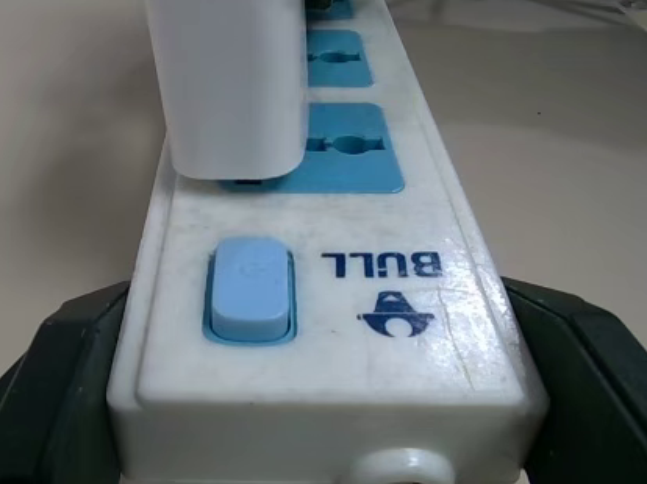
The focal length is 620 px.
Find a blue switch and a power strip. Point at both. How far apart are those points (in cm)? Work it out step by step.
Blue switch: at (252, 284), depth ≈ 8.5 cm
Power strip: at (403, 381), depth ≈ 7.8 cm
Gap in the image plane ≈ 2.3 cm
Depth gap = 8.5 - 7.8 = 0.7 cm
Straight-line distance = sqrt(gap in the image plane^2 + depth gap^2) = sqrt(2.3^2 + 0.7^2) = 2.4 cm
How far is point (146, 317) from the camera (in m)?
0.086
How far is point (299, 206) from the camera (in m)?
0.102
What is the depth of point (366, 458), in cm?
8.1
